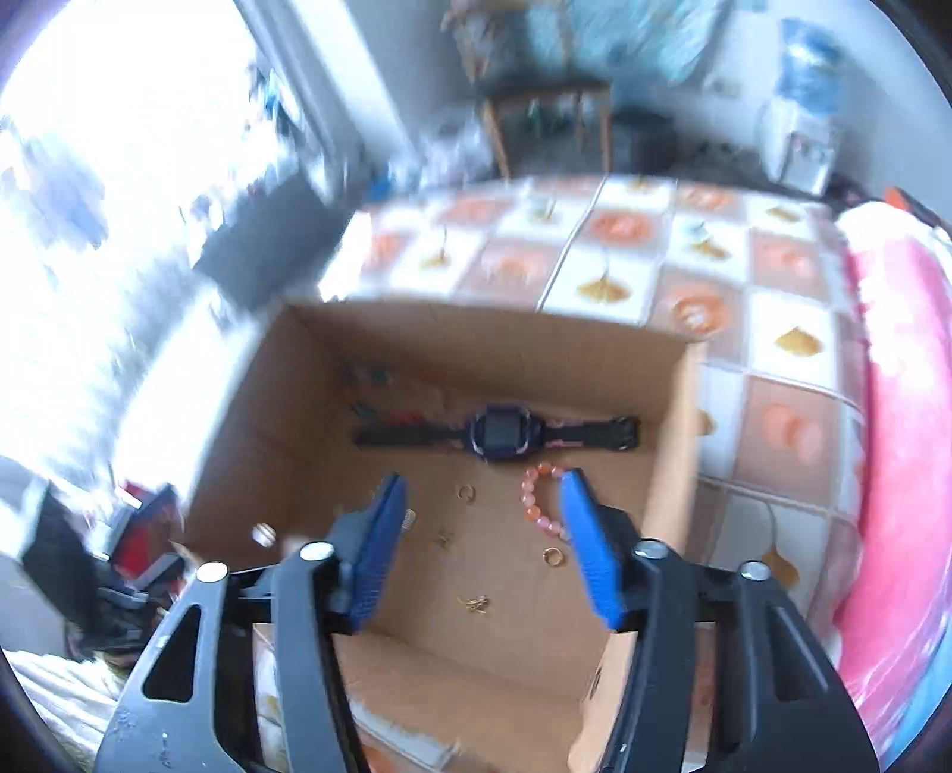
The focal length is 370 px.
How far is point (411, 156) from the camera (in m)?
1.282
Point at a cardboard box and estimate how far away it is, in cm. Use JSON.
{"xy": [500, 685], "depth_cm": 19.7}
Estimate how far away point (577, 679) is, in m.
0.194
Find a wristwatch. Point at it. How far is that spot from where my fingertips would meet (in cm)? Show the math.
Where the fingertips would meet: at (490, 491), depth ≈ 12.9 cm
Wristwatch: at (500, 433), depth ≈ 27.8 cm
Forward = object depth - fingertip depth = 27.8 - 12.9 = 14.9 cm
Right of the fingertips ≈ 0.9 cm
Down from the fingertips ≈ -0.4 cm
Distance = √(forward² + right² + down²) = √(14.9² + 0.9² + (-0.4)²) = 14.9 cm
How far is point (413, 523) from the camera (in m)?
0.278
